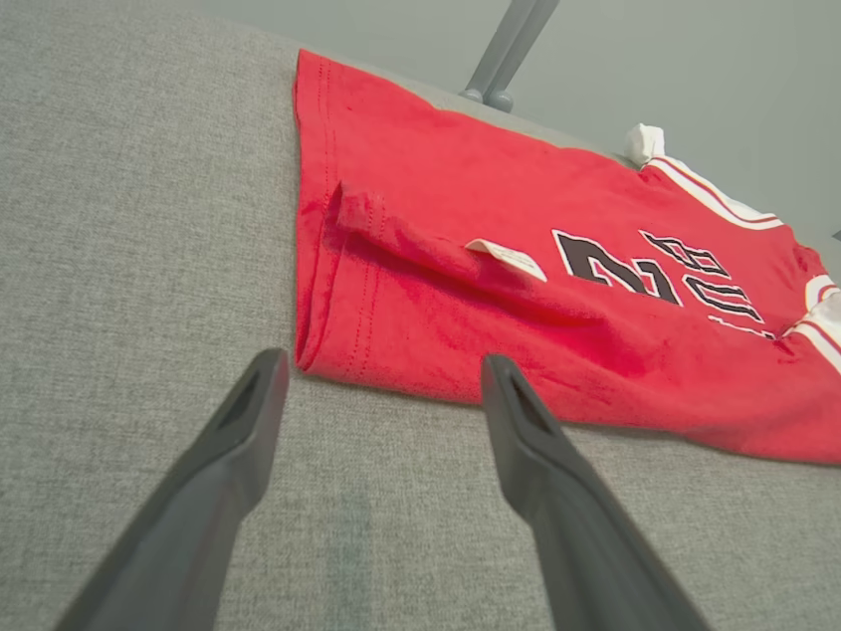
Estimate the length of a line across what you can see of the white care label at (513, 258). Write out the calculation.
Physical size: about 3.0 cm
Edges: (473, 241), (542, 271)
Size in the image = sqrt((542 - 473)^2 + (271 - 241)^2) = 75 px
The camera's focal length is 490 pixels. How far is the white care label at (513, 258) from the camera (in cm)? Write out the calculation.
Distance from the camera = focal length * physical size / size in the image = 490 * 3.0 / 75 = 19.6 cm
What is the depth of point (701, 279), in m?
0.30
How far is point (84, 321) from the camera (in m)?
0.15
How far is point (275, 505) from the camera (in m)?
0.14
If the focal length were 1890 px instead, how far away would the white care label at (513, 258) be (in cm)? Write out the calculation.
Distance from the camera = focal length * physical size / size in the image = 1890 * 3.0 / 75 = 75.6 cm
